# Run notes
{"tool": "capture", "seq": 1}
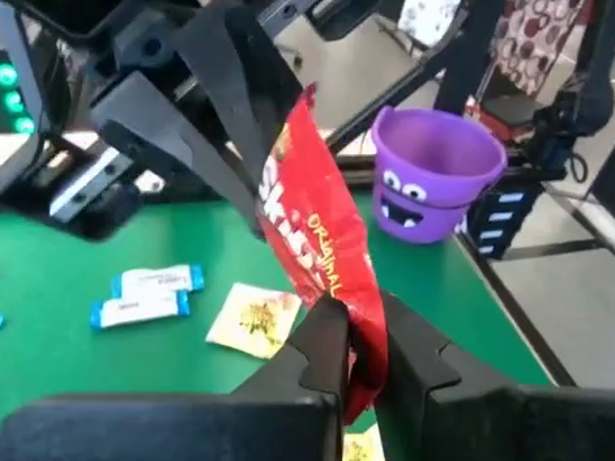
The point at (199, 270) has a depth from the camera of 19.5 inches.
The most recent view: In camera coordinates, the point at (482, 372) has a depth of 2.5 inches.
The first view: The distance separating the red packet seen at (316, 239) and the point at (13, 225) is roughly 21.9 inches.
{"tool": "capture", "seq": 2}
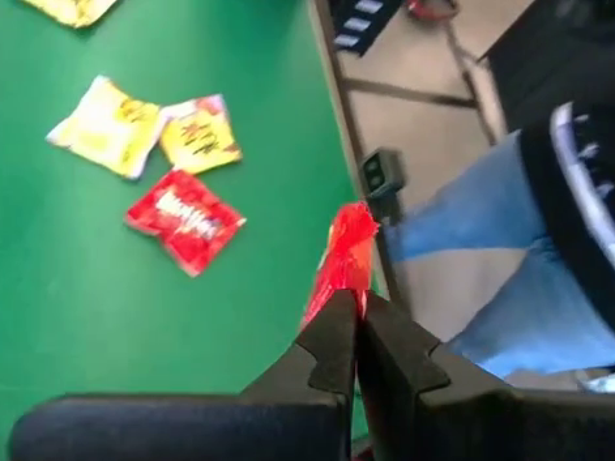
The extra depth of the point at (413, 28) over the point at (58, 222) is 73.0 inches.
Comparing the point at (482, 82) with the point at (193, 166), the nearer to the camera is the point at (193, 166).
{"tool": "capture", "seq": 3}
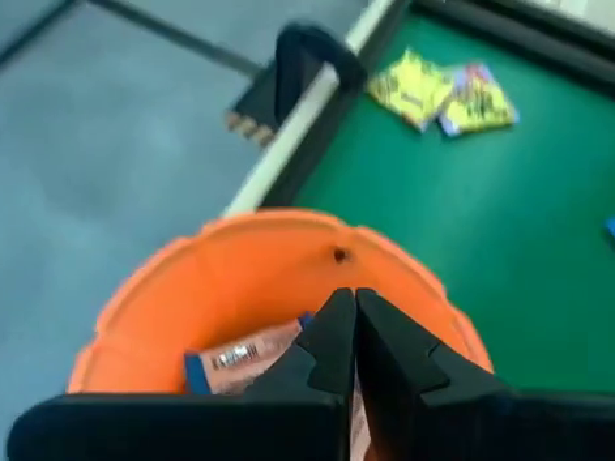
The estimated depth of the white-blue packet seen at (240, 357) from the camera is 10.7 inches.
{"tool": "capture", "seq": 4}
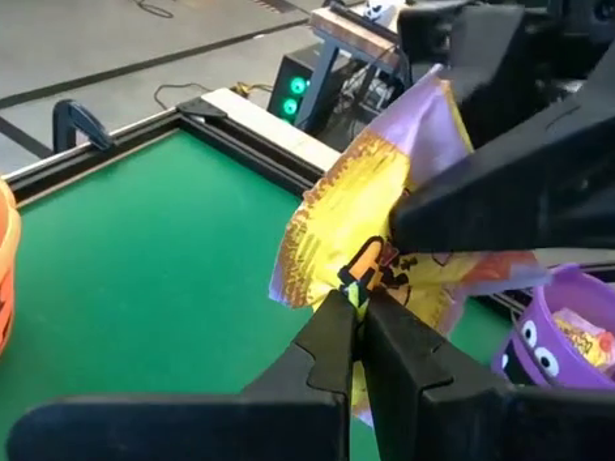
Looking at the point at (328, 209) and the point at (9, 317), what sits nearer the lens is the point at (328, 209).
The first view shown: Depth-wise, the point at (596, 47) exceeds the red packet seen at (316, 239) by 22.1 inches.
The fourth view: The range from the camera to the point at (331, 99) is 85.0 inches.
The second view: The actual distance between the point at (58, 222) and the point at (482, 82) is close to 93.6 inches.
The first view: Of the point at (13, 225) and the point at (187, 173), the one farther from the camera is the point at (13, 225).
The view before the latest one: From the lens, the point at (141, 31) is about 63.2 inches away.
